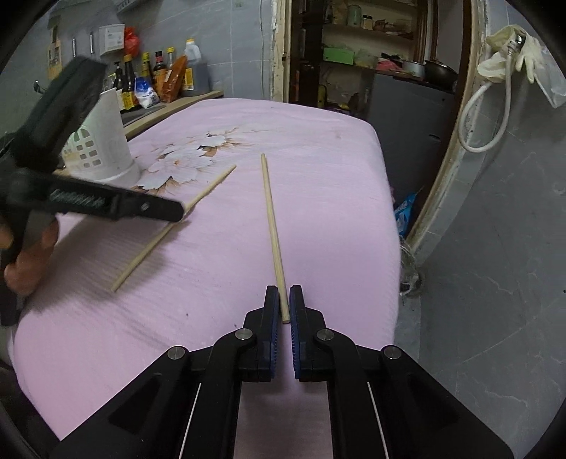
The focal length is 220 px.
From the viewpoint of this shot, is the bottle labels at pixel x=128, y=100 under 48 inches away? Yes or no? Yes.
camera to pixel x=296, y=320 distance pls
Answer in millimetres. 91 millimetres.
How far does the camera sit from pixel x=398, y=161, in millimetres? 1035 millimetres.
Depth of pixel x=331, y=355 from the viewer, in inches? 2.8 inches.
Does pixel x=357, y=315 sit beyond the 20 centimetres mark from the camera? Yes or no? No.
